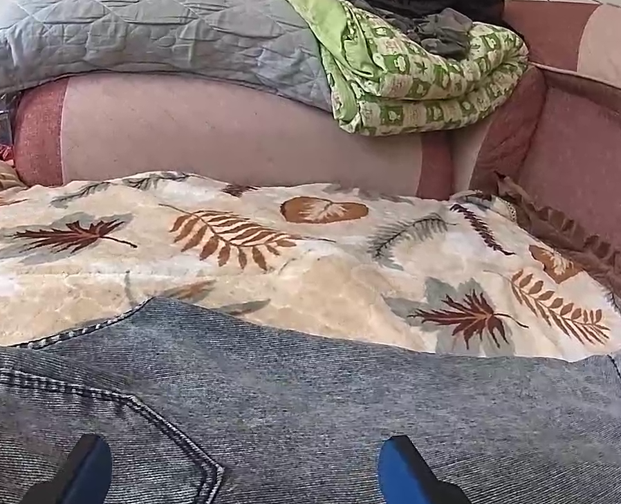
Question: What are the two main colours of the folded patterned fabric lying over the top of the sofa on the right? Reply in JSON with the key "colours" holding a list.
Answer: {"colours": ["green", "white"]}

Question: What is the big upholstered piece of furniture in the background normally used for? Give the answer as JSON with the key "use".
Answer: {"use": "sitting or lounging on"}

Question: Camera-wise, the leaf-print blanket located at (x=245, y=242) or the spot at (x=338, y=456), which is closer? Answer in a sentence.
Answer: The spot at (x=338, y=456) is nearer the lens.

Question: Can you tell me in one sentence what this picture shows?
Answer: A denim garment lies spread out in front of the gripper on a sofa covered with a leaf-print blanket, with a grey quilt and other folded fabrics piled along the back.

Question: Distance of the jeans located at (x=245, y=477) from the lens? Answer in mm. Tell me briefly.
Answer: Maybe 155 mm.

